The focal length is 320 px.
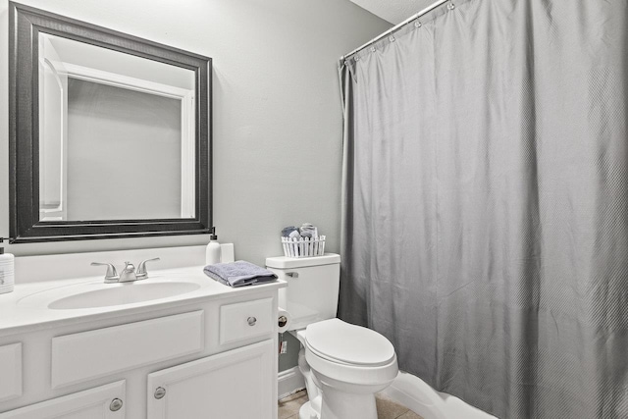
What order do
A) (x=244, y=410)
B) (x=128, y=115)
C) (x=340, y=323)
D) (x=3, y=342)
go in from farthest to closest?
(x=340, y=323) → (x=128, y=115) → (x=244, y=410) → (x=3, y=342)

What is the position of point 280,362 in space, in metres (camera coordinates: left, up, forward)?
(0.20, -0.91, 1.92)

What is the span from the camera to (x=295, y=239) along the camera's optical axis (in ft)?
5.91

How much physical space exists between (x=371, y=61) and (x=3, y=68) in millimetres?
1743

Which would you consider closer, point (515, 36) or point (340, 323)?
point (515, 36)

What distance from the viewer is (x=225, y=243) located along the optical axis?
1.68 meters

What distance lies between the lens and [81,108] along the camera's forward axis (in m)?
1.35

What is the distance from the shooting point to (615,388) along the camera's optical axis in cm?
108

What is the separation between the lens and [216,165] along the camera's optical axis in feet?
5.47

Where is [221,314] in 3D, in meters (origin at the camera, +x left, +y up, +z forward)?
(0.33, -0.38, 1.16)

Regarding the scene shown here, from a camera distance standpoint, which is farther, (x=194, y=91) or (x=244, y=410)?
(x=194, y=91)

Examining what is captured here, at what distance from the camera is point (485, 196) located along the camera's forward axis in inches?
56.1

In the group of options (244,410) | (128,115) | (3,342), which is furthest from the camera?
(128,115)

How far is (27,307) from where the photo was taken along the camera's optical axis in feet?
3.16

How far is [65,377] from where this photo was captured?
0.90 meters

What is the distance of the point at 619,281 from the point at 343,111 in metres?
1.63

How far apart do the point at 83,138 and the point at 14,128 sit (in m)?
0.21

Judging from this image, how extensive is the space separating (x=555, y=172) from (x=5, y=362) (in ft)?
5.95

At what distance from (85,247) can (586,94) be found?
200 centimetres

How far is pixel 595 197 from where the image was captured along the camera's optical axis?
111 cm

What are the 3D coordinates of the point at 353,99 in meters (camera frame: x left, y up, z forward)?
(-0.26, 0.72, 2.12)

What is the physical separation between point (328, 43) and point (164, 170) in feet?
4.39
